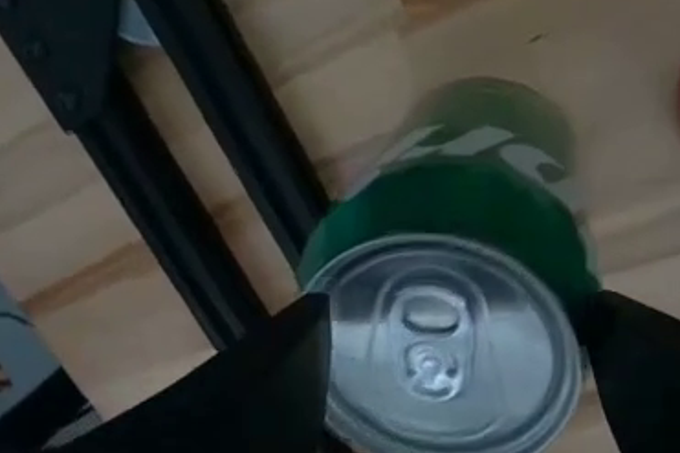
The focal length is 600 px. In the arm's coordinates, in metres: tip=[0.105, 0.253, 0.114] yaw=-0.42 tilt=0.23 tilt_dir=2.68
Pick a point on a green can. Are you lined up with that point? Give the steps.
Green can: at (449, 321)
Spot straight below the gripper: (455, 320)
Offset right in the image ≈ -0.001 m
Offset up in the image ≈ 0.001 m
Image right, in the arm's axes = (cos(yaw), sin(yaw)) = (cos(-0.42), sin(-0.42)) = (0.913, -0.408)
Image up, in the arm's axes = (-sin(yaw), cos(yaw)) = (0.408, 0.913)
Move = offset right * image right + offset up * image up = -0.001 * (0.913, -0.408) + 0.001 * (0.408, 0.913) = (-0.001, 0.001) m
Target = tip + move = (0.105, 0.253) + (-0.001, 0.001) = (0.104, 0.254) m
Distance to move = sqrt((-0.001)^2 + 0.001^2) = 0.001 m
Lined up (within 0.02 m)? 0.001 < 0.02, so yes
